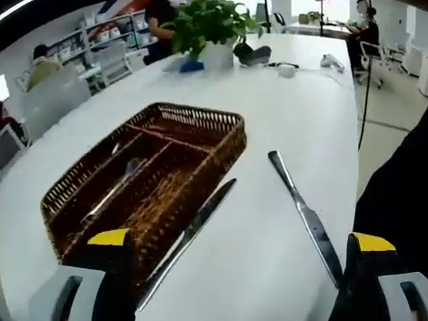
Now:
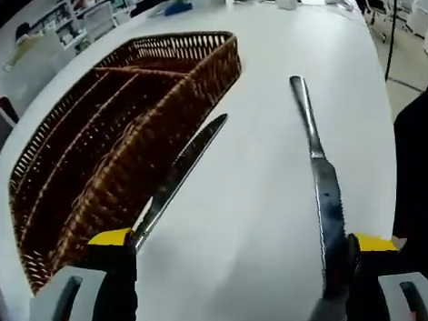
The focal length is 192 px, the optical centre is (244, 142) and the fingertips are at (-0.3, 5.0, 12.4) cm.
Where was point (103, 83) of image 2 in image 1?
[137, 141]
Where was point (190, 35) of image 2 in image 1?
[208, 111]
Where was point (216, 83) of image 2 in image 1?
[229, 155]
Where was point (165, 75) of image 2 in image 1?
[194, 148]
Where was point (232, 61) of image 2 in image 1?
[240, 138]
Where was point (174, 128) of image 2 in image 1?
[201, 188]
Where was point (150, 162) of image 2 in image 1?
[186, 209]
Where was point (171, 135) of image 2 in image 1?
[199, 192]
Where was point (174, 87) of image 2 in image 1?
[203, 162]
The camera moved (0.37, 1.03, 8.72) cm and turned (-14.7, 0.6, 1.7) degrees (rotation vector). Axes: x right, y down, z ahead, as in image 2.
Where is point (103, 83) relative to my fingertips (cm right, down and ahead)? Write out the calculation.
Same point in image 1: (137, 141)
Lens distortion: too large to triangulate
Estimated depth: about 21.0 cm
Right of the camera: about -20.2 cm
Down from the camera: about -8.4 cm
From the fingertips = (right, down, depth) - fingertips = (-20.2, -8.4, 21.0) - (-0.3, 5.0, 12.4) = (-19.9, -13.4, 8.6) cm
Between the fingers? no
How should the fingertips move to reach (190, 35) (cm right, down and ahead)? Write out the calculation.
Same point in image 1: (208, 111)
Lens distortion: too large to triangulate
Estimated depth: about 23.2 cm
Right of the camera: about -7.6 cm
Down from the camera: about -15.1 cm
From the fingertips = (right, down, depth) - fingertips = (-7.6, -15.1, 23.2) - (-0.3, 5.0, 12.4) = (-7.3, -20.1, 10.8) cm
Between the fingers? no
